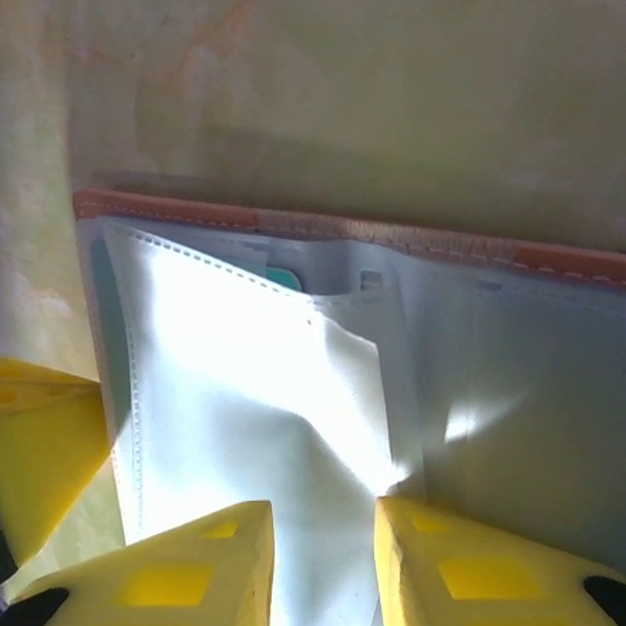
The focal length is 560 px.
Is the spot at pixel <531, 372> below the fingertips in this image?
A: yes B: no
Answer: B
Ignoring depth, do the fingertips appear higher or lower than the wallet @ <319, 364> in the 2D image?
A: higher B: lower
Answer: B
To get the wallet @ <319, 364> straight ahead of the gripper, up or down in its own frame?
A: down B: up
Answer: B
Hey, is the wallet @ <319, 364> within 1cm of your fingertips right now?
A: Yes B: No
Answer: B
